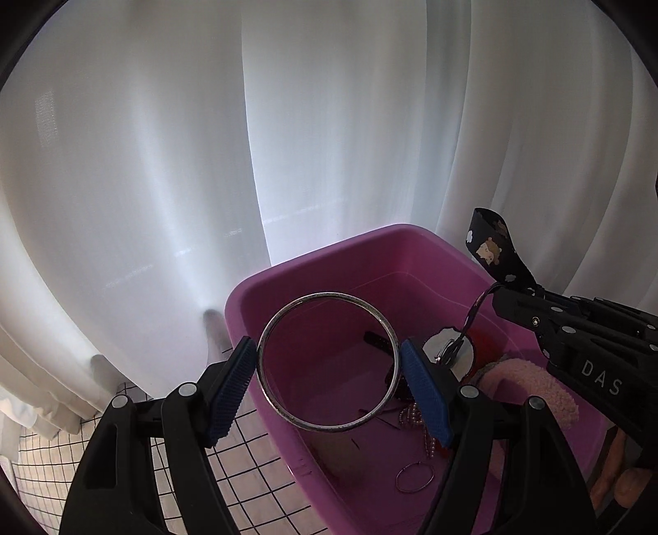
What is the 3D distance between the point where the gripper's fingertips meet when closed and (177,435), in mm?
91

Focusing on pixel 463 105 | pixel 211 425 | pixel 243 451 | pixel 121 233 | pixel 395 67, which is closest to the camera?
pixel 211 425

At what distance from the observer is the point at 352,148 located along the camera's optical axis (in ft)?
0.784

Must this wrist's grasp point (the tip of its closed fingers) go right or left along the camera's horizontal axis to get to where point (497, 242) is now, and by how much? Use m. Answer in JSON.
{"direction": "right", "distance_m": 0.098}

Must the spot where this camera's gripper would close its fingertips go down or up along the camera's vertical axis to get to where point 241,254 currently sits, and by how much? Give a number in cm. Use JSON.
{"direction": "up", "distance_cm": 5.5}

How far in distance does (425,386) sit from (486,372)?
184 millimetres

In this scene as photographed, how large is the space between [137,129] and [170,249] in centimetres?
12.5

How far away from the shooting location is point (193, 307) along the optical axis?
0.274m

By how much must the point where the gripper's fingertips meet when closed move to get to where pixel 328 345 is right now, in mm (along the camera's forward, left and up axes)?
(204, 0, -62)

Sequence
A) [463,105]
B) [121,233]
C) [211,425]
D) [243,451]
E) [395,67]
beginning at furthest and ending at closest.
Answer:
1. [243,451]
2. [463,105]
3. [395,67]
4. [121,233]
5. [211,425]

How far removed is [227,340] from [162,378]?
0.149m

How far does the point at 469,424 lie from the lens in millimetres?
57

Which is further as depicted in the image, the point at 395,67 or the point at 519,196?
the point at 519,196

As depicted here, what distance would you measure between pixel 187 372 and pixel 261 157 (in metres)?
0.242

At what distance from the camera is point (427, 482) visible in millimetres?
218

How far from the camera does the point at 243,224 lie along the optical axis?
22.2cm

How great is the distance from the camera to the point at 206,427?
0.061 m

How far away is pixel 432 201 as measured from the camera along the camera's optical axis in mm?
336

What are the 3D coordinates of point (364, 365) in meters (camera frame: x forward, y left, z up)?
(0.349, -0.053, -0.132)

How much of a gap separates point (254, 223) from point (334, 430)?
19.0cm

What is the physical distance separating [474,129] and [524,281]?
8.34 inches

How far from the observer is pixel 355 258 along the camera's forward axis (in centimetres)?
26.8

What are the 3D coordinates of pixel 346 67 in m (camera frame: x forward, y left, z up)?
(0.180, -0.017, 0.195)

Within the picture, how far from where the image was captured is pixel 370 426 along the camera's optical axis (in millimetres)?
282

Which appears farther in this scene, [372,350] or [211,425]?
[372,350]

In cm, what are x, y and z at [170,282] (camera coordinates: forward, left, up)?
(21.6, 15.7, -0.7)
